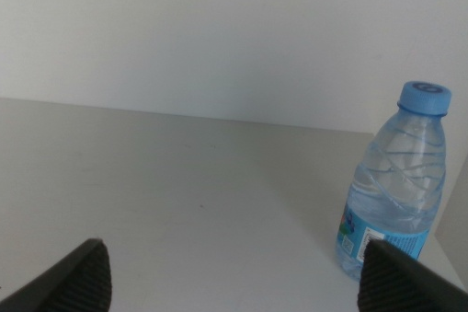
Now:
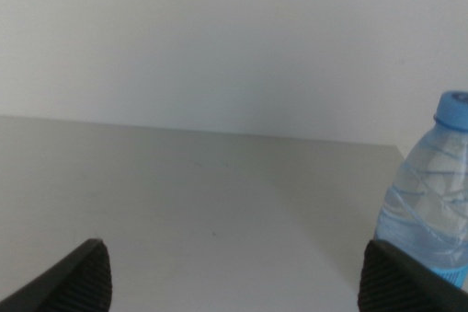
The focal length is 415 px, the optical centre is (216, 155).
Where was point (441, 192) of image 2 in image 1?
[402, 167]
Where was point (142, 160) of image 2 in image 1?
[136, 143]
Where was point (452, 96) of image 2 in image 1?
[413, 85]
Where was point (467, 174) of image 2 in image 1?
[425, 153]
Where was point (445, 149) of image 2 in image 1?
[407, 131]
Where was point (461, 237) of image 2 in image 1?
[419, 207]
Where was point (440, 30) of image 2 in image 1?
[414, 26]
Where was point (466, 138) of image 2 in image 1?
[425, 121]
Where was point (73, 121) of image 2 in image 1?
[69, 106]
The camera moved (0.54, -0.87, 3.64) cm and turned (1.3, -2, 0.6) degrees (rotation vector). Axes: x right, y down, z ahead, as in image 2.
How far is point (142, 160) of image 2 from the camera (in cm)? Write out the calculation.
Match in image 1: (136, 143)
Lens distortion: small
With the camera's turn undone = (136, 143) rotated by (-1.3, 2, -0.6) degrees = (151, 153)
Disparity in x = 151 - 142 = 9 px, too small to triangulate
Estimated depth ≈ 50.4 cm
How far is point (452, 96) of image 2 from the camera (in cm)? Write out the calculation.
Match in image 1: (413, 85)
Lens distortion: small
With the camera's turn undone = (413, 85) rotated by (-1.3, 2, -0.6) degrees = (430, 91)
Disparity in x = 430 - 452 = -22 px
Pixels from centre = 430 - 216 = 214 px
Depth = (focal length × move right - pixels from centre × move ahead) / disparity = (415 × 0.54 - 214 × 3.64) / (-22) = (224.1 - 778.96) / (-22) = -554.86 / (-22) = 25.2 cm
